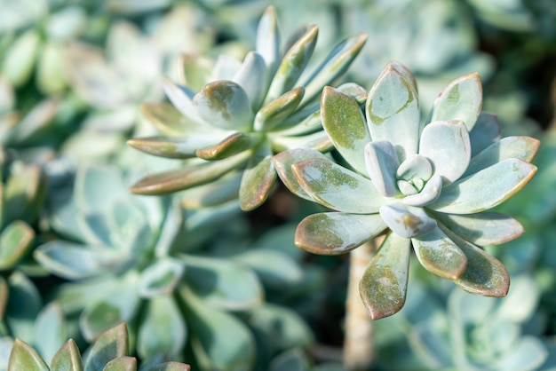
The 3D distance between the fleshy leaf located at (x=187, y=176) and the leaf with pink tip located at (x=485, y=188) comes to 0.11 m.
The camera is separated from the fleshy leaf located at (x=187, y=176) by 0.38 m.
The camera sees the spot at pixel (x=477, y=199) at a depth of 0.35 m.
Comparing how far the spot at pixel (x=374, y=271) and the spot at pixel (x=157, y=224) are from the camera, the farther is the spot at pixel (x=157, y=224).
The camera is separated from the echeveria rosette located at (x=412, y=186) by 0.36 m.
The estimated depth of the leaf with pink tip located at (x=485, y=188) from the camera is 0.35 m.
